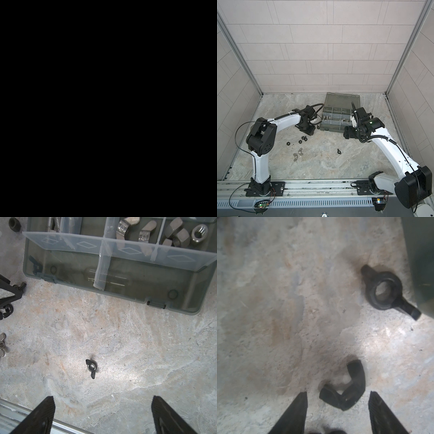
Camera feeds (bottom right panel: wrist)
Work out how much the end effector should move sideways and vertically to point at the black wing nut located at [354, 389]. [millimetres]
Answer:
right: 12; up: 4
